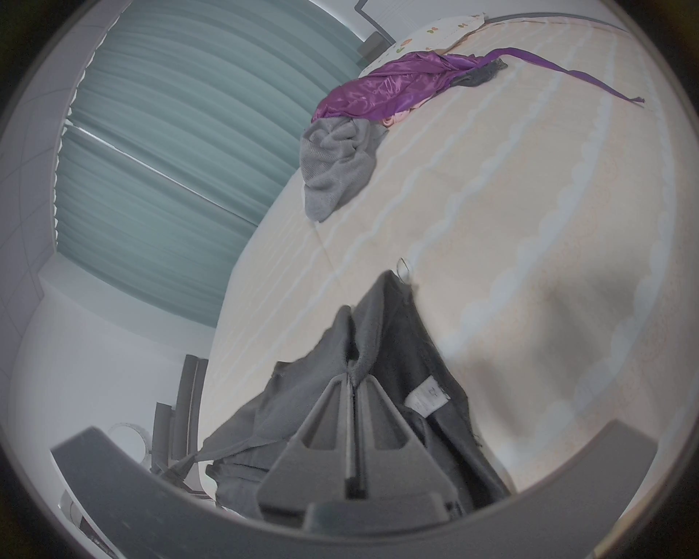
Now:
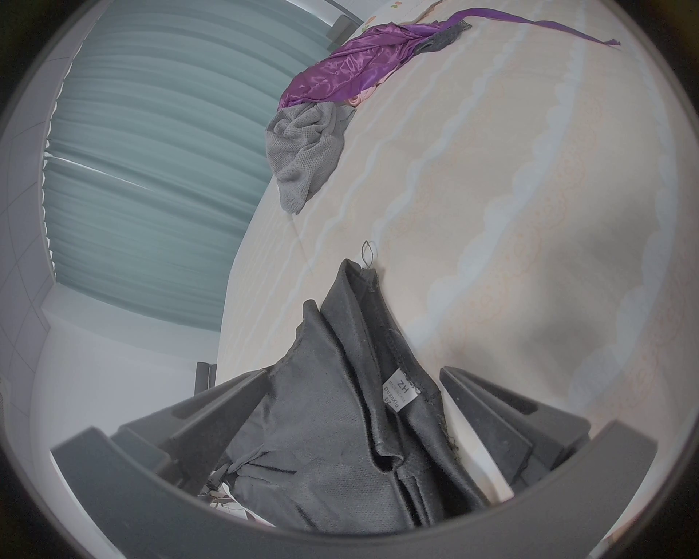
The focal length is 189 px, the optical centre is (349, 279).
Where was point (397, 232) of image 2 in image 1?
[434, 255]
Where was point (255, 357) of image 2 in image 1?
[261, 357]
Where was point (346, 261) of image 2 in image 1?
[388, 273]
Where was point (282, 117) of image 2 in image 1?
[319, 127]
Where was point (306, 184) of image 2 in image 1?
[337, 195]
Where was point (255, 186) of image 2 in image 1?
[270, 187]
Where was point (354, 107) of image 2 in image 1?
[387, 128]
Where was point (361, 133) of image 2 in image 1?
[396, 155]
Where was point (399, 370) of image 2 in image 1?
[430, 378]
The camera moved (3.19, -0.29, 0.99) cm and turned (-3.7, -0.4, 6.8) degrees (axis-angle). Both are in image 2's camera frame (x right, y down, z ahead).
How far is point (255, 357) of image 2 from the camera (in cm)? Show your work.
Match in image 1: (261, 357)
Lens distortion: too large to triangulate
Estimated depth ≈ 30.9 cm
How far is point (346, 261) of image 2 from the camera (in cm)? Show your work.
Match in image 1: (388, 273)
Lens distortion: small
With the camera's turn undone = (388, 273) rotated by (3.7, 0.4, -6.8) degrees = (388, 256)
Shift in x = 388 − 346 = 42 px
Pixels from centre = 388 − 349 = 39 px
Depth = (focal length × move right − pixels from centre × move ahead) ÷ shift = (189 × 3.19 − 39 × 0.99) ÷ 42 = (602.91 − 38.61) ÷ 42 = 564.3 ÷ 42 = 13.4 cm
